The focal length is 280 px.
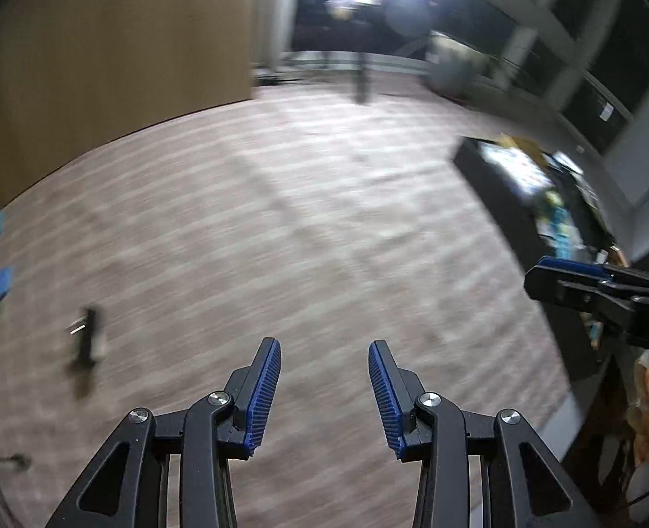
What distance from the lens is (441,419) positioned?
0.065 meters

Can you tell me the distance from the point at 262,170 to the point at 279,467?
277 millimetres

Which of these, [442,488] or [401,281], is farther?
[401,281]

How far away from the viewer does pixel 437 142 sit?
0.382 m

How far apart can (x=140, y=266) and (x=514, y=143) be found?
47.8 centimetres

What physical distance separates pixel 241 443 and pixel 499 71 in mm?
1218

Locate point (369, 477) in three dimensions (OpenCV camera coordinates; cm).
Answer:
(3.3, 15.4, 15.6)

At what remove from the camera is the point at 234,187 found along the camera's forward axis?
26.6 centimetres

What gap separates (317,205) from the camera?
0.884 feet

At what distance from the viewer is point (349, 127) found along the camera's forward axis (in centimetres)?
35.4

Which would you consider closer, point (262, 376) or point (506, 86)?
point (262, 376)

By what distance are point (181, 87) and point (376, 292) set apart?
1.208ft

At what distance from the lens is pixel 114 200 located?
23.5 cm

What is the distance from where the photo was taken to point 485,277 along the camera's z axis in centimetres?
26.2

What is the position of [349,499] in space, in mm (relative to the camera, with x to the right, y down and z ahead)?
(18, 168, 145)

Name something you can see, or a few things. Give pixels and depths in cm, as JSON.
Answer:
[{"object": "pale woven tablecloth", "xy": [277, 234], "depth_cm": 24.5}]

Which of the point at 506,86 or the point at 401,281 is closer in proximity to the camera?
the point at 401,281

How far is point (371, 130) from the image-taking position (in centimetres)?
35.9
